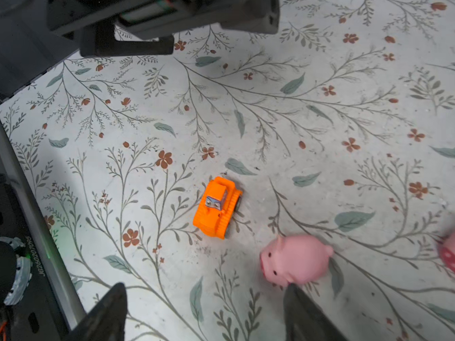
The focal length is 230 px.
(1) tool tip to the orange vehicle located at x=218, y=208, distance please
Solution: Estimated at 8.7 centimetres.
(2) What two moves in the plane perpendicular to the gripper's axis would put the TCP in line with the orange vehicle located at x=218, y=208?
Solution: Go 1.2 centimetres to the right and 2.1 centimetres down.
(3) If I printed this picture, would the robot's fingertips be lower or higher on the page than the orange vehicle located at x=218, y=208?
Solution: In the picture, the robot's fingertips appear lower than the orange vehicle located at x=218, y=208.
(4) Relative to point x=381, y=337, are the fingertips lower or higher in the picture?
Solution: In the picture, the fingertips appear higher than point x=381, y=337.
